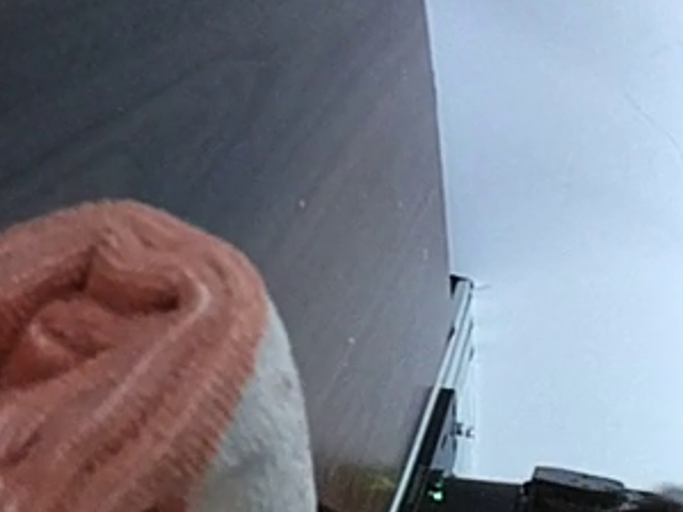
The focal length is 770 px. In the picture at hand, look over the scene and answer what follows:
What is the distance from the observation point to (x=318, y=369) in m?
0.298

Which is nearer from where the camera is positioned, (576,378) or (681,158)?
(681,158)

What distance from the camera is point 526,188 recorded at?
563 millimetres

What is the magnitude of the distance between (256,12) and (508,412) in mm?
529

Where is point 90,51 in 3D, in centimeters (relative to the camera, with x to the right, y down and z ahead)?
(-5.3, -4.3, 15.2)

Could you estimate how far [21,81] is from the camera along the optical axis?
0.434ft

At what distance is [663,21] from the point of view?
1.560 feet

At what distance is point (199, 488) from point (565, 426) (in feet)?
2.057

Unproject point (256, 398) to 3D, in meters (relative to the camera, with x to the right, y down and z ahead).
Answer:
(-0.011, 0.019, 0.101)

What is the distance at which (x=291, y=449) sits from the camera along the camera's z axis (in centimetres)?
10.8

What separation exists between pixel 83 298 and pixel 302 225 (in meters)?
0.170

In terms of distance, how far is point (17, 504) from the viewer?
0.090 meters

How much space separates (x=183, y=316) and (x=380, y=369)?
11.57 inches

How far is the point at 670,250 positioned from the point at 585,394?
0.155 metres

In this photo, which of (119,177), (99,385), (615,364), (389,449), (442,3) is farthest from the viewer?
(615,364)

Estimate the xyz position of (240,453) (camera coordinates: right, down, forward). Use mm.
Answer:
(-13, 27, 100)

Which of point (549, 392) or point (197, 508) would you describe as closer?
point (197, 508)

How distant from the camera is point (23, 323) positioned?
4.11 inches

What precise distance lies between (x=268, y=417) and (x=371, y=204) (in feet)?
0.842

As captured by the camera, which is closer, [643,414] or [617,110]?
[617,110]

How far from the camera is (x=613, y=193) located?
0.547 m

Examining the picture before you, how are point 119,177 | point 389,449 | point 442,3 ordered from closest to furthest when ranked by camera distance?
point 119,177, point 389,449, point 442,3

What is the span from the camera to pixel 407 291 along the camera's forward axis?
431 millimetres
